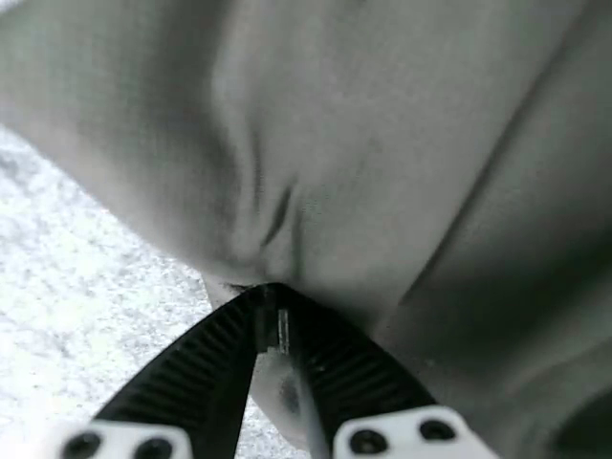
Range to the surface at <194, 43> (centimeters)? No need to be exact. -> Approximately 9 centimeters.
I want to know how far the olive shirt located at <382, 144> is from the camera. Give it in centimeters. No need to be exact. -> It's 10 centimeters away.
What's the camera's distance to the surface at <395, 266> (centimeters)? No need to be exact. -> That's 11 centimeters.
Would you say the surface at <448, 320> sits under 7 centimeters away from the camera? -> No.
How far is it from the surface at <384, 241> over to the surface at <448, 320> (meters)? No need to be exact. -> Estimated: 0.04 meters.
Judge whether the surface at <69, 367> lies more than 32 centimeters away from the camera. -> No.
